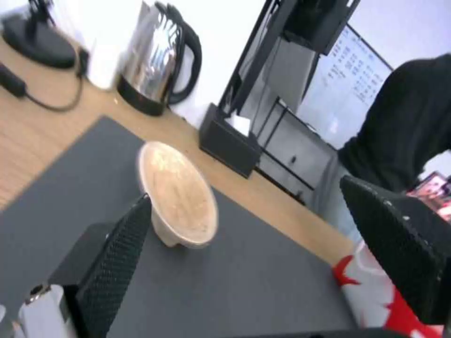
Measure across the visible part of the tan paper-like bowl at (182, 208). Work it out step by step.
Real span ~ 20.3 cm
Edge pixels: (162, 143), (195, 247)
Span in pixels = sqrt((195 - 162)**2 + (247 - 143)**2) = 109 px
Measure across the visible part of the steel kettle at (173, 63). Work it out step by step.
Real span ~ 20.5 cm
Edge pixels: (128, 50), (199, 71)
Span in pixels = sqrt((199 - 128)**2 + (71 - 50)**2) = 74 px
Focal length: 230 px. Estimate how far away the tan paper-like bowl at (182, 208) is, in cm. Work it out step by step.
Distance from the camera = focal length * real span / span in pixels = 230 * 20.3 / 109 = 42.8 cm
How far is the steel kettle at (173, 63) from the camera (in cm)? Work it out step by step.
Distance from the camera = focal length * real span / span in pixels = 230 * 20.5 / 74 = 63.7 cm
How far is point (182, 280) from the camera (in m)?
0.373
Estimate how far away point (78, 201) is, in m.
0.352
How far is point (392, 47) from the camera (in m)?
2.510
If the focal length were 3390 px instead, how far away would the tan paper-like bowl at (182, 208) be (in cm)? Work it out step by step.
Distance from the camera = focal length * real span / span in pixels = 3390 * 20.3 / 109 = 631.3 cm
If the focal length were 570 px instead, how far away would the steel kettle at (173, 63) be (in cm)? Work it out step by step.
Distance from the camera = focal length * real span / span in pixels = 570 * 20.5 / 74 = 157.9 cm
